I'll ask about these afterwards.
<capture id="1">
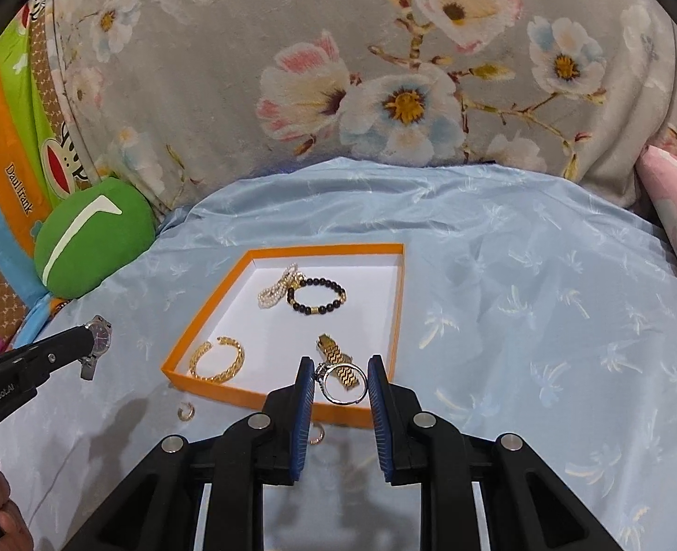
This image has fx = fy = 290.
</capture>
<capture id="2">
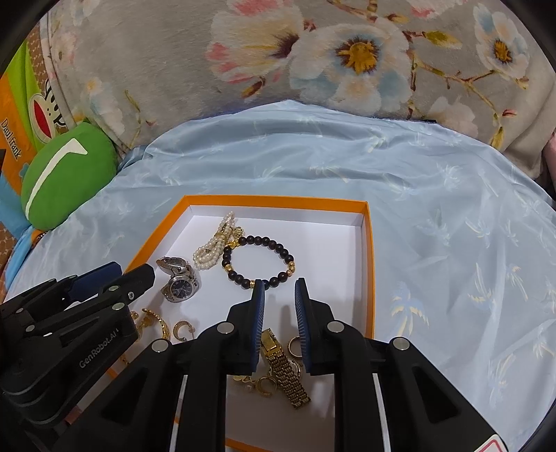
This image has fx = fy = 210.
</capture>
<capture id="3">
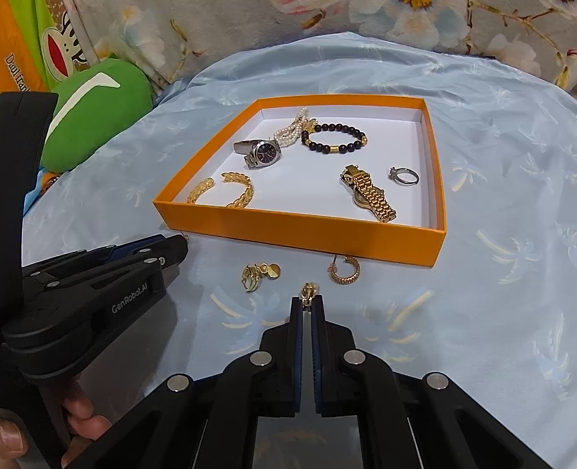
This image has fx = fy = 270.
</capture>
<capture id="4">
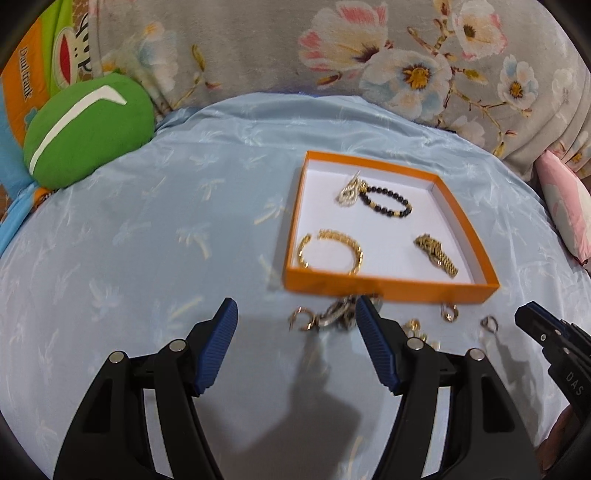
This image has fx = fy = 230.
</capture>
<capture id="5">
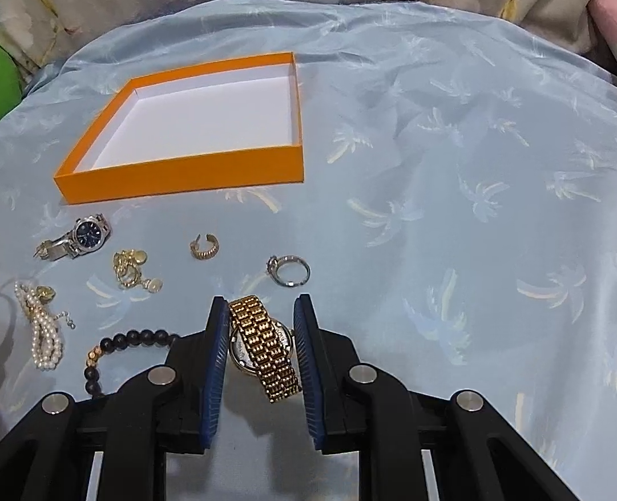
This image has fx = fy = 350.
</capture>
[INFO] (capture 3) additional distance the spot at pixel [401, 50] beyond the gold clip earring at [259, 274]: 14.7 cm.
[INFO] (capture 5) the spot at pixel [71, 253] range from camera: 21.1 cm.
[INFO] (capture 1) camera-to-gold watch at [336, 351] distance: 23.9 cm.
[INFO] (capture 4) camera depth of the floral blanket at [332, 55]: 34.5 cm.
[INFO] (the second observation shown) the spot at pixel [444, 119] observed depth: 28.7 cm.
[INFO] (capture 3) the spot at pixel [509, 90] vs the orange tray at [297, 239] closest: The orange tray at [297, 239].
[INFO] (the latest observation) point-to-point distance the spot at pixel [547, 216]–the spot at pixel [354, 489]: 21.7 cm.
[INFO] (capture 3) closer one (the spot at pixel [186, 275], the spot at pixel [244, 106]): The spot at pixel [186, 275].
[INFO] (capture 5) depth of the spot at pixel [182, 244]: 21.8 cm.
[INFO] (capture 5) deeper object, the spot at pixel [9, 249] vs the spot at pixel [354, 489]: The spot at pixel [9, 249].
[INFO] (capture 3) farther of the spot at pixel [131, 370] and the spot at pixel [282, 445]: The spot at pixel [131, 370].
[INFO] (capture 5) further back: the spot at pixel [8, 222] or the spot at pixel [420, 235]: The spot at pixel [8, 222].
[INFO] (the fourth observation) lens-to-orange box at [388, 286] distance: 15.9 cm.
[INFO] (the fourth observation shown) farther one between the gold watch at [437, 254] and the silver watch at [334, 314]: The gold watch.
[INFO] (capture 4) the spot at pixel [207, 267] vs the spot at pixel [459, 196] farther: The spot at pixel [459, 196].
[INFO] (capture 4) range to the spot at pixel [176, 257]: 19.1 cm.
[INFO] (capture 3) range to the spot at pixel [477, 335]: 10.6 cm.
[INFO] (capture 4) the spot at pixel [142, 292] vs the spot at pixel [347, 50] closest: The spot at pixel [142, 292].
